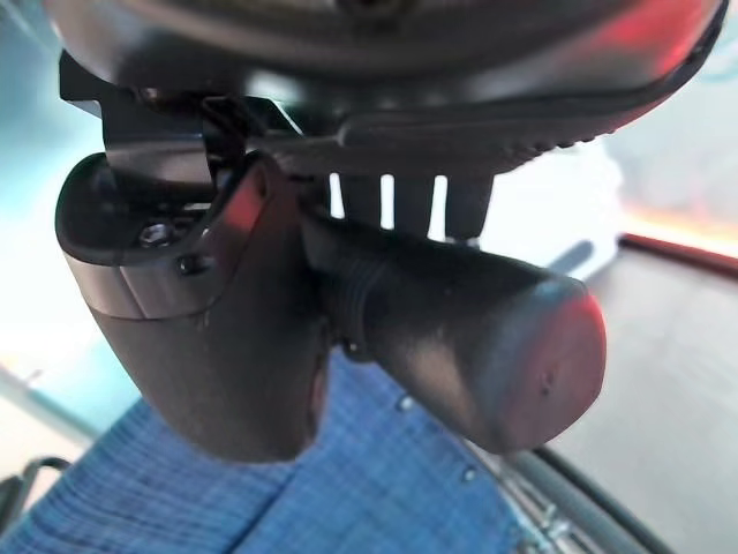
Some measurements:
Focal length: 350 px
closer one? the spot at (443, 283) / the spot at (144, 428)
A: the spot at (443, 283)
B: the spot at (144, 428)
A
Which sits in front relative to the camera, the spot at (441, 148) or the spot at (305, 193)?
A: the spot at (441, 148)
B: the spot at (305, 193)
A
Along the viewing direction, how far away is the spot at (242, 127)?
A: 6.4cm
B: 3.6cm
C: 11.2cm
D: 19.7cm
A
